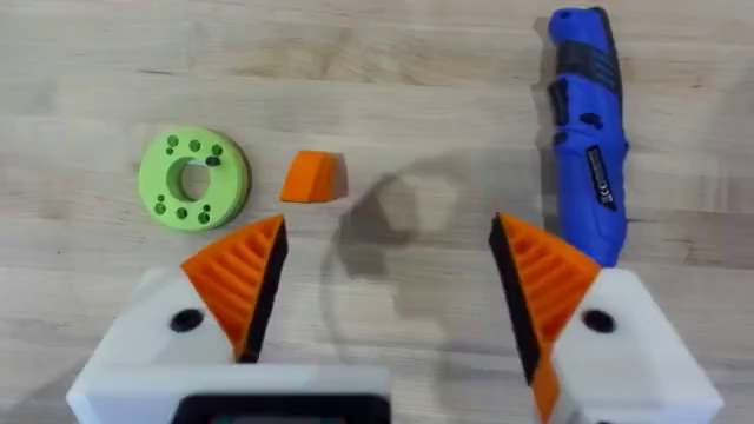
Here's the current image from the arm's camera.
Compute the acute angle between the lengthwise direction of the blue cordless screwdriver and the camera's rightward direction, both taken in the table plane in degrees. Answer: Roughly 86°.
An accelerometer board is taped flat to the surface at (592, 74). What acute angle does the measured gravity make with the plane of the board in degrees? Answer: Roughly 84°.
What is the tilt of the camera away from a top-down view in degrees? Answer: Roughly 4°.
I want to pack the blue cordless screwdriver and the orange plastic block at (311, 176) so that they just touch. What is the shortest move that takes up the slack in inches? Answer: Roughly 6.7 inches.
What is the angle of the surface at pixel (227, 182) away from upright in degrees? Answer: Roughly 89°.
